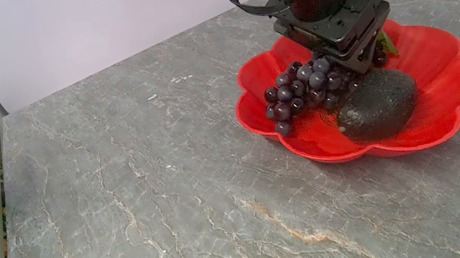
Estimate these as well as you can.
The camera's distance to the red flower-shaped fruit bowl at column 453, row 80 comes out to 359 mm.
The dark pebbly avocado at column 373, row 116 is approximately 59 mm in width.
